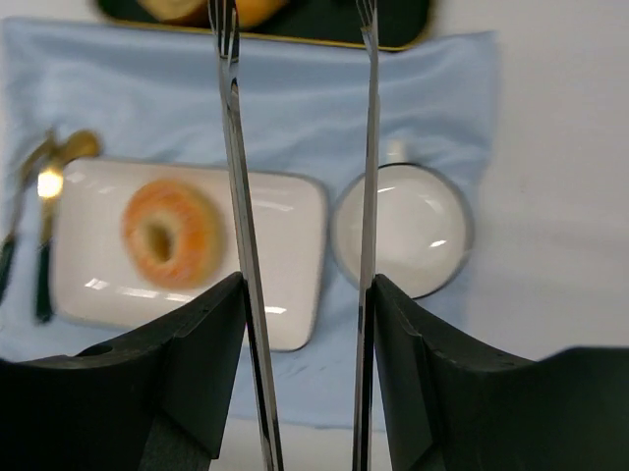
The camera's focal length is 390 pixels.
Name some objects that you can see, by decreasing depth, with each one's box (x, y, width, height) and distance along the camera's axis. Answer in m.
1. gold spoon: [35, 130, 66, 193]; 0.373 m
2. white rectangular plate: [51, 159, 275, 191]; 0.367 m
3. blue cloth: [0, 19, 498, 409]; 0.362 m
4. dark green tray: [95, 0, 341, 51]; 0.335 m
5. bagel: [122, 179, 103, 110]; 0.327 m
6. white cup: [331, 140, 141, 157]; 0.323 m

